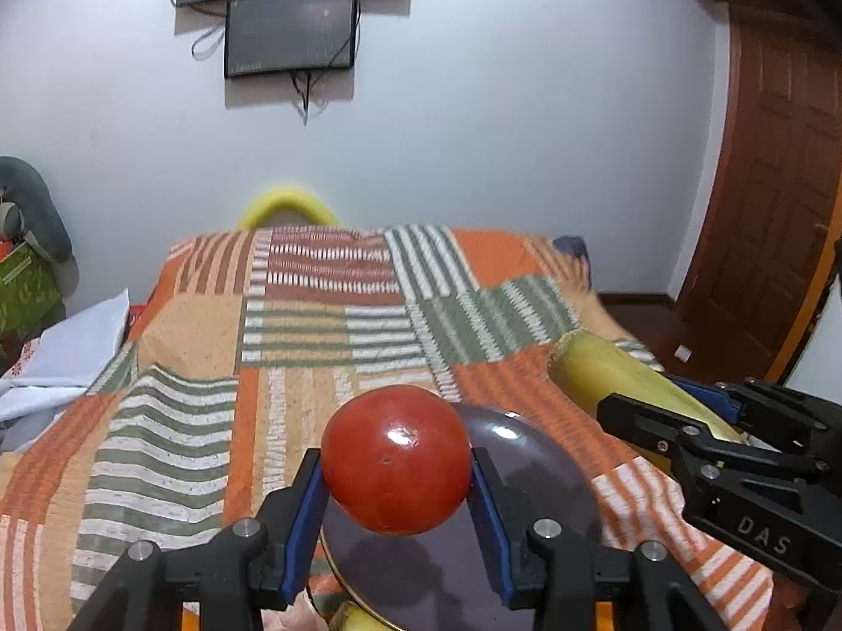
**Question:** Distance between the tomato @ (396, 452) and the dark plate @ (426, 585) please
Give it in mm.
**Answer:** 145 millimeters.

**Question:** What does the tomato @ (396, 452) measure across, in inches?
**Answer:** 1.7 inches.

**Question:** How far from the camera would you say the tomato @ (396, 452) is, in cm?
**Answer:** 9.7 centimeters.

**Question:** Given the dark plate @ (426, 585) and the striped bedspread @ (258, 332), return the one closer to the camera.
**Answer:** The dark plate.

